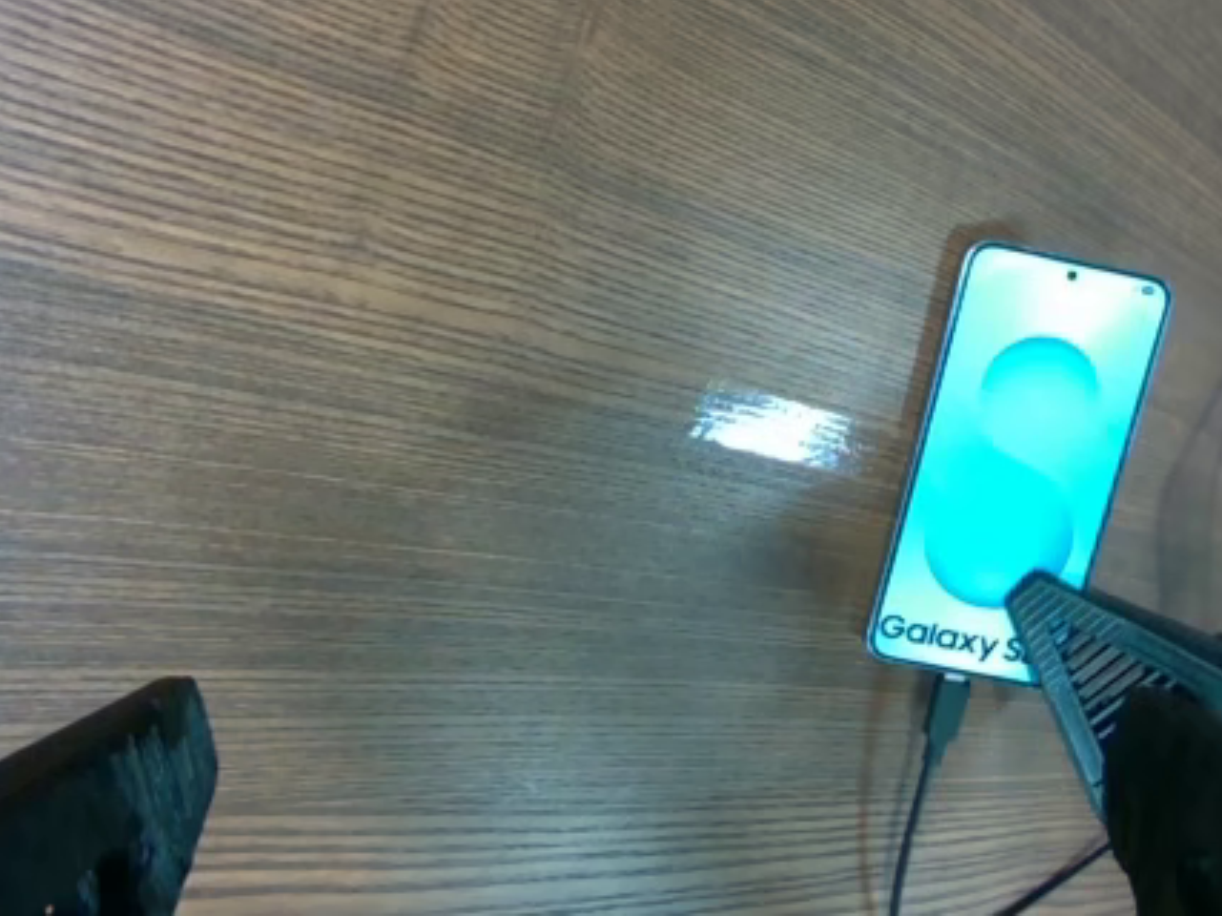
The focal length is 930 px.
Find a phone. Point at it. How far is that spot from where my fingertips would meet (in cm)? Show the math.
Where the fingertips would meet: at (664, 731), depth ≈ 9.5 cm
Phone: at (1057, 324), depth ≈ 30.9 cm
Forward = object depth - fingertip depth = 30.9 - 9.5 = 21.4 cm
Right of the fingertips ≈ 12.9 cm
Down from the fingertips ≈ -6.0 cm
Straight-line distance = √(forward² + right² + down²) = √(21.4² + 12.9² + (-6.0)²) = 25.7 cm
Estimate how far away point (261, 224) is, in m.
0.20
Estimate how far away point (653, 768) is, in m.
0.29
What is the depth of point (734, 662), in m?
0.30
